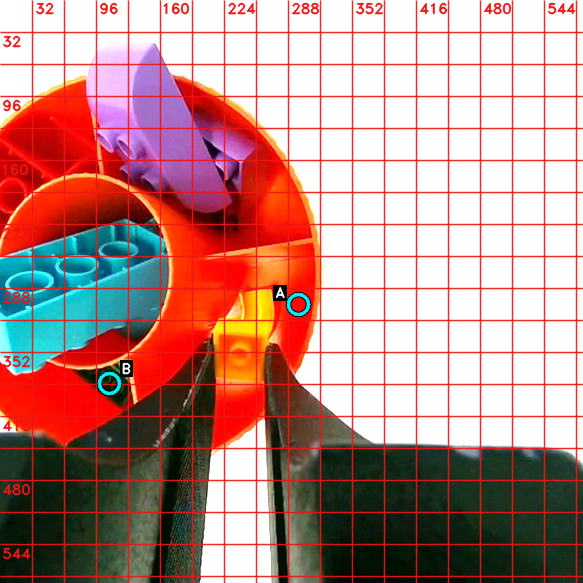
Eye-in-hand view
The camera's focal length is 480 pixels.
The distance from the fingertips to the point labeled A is 0.045 m.
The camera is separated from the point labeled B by 0.231 m.
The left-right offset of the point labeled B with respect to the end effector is 0.067 m to the left.
